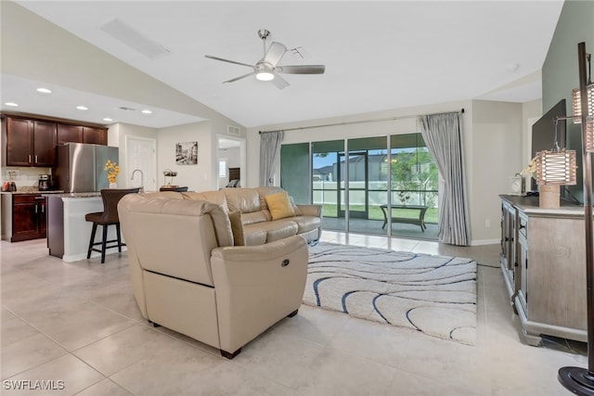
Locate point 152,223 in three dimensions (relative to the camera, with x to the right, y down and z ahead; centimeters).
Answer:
(-93, 17, 191)

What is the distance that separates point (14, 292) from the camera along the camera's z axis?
113 inches

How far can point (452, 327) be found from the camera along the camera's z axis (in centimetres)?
213

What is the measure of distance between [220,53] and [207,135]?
2539 mm

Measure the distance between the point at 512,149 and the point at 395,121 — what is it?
6.54 feet

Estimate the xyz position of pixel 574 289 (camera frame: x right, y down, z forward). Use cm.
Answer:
(172, 57, 183)

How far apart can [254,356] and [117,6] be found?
13.8 feet

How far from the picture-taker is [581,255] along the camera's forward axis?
1812mm

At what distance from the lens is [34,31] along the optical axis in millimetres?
3971

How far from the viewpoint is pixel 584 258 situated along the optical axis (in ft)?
5.92

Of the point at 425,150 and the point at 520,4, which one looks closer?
the point at 520,4

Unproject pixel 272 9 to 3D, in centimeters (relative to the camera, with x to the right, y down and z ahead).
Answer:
(-28, -214, 337)

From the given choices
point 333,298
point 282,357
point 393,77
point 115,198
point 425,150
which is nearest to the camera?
point 282,357

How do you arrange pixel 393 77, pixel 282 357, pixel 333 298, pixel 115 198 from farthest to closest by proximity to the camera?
pixel 393 77, pixel 115 198, pixel 333 298, pixel 282 357

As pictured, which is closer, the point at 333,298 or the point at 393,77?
the point at 333,298

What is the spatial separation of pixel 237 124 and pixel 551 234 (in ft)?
21.5

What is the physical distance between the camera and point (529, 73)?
13.5 ft

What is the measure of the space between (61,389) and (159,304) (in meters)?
0.64

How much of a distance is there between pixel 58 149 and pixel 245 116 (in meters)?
3.97

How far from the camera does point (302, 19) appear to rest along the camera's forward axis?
3467 mm

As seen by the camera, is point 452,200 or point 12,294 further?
point 452,200

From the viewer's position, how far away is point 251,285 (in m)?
1.82

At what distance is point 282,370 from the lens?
1662 mm
